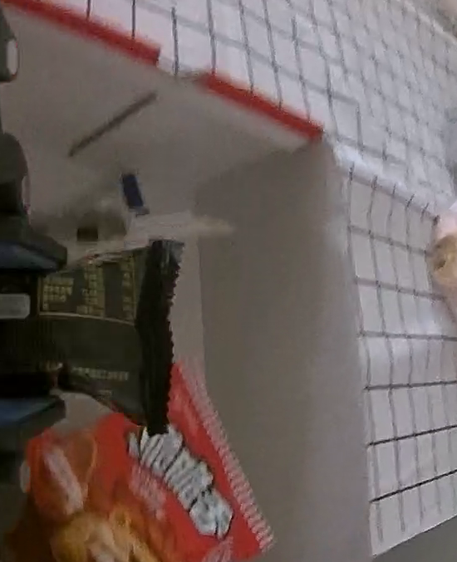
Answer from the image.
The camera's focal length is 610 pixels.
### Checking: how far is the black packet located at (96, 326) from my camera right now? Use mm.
130

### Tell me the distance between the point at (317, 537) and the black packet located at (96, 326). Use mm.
220

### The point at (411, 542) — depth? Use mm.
826

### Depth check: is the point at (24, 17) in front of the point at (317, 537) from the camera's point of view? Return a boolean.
True

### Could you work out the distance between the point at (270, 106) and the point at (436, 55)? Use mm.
638

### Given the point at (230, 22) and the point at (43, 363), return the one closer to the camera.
point at (43, 363)

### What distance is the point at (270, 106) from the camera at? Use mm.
312

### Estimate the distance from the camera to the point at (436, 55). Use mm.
831

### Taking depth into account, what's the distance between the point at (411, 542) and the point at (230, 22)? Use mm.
736

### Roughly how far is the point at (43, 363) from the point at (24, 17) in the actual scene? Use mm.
164

